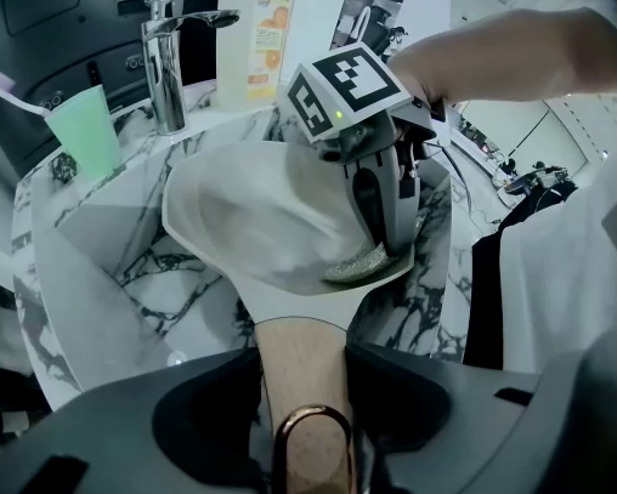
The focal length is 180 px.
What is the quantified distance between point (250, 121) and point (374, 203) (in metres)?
0.249

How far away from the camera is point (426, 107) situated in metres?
0.123

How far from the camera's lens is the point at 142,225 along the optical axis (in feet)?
0.687

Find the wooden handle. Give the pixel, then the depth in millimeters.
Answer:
(298, 359), 82 millimeters

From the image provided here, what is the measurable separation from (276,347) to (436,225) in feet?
0.676

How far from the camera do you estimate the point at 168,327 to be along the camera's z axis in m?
0.190

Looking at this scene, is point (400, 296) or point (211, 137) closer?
point (400, 296)

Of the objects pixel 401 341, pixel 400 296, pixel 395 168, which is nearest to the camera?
pixel 401 341

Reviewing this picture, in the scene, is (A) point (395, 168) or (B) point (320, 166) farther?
(B) point (320, 166)

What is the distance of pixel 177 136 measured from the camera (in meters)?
0.197

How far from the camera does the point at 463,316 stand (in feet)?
0.336

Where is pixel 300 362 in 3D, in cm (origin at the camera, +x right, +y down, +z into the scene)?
(-0.3, 5.7, 8.1)

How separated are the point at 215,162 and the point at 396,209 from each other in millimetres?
256

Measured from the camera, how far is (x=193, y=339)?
0.626ft

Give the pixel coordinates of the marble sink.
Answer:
(90, 280)

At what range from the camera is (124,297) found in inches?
7.50

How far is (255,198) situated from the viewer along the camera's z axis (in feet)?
1.014

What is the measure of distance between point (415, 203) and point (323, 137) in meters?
0.104

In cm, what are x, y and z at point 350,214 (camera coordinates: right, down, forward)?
(7.4, -5.9, 32.4)
